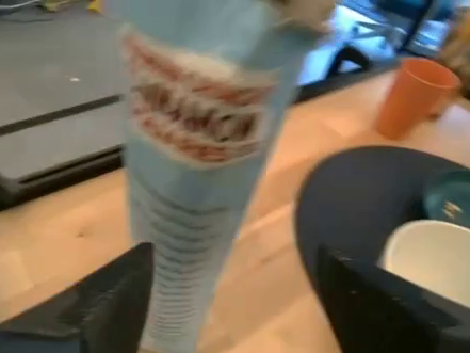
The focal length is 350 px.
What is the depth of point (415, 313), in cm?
6.3
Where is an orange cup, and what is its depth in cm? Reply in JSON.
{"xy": [431, 79], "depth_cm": 51.4}
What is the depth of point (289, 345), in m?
0.31
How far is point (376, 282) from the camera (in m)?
0.08
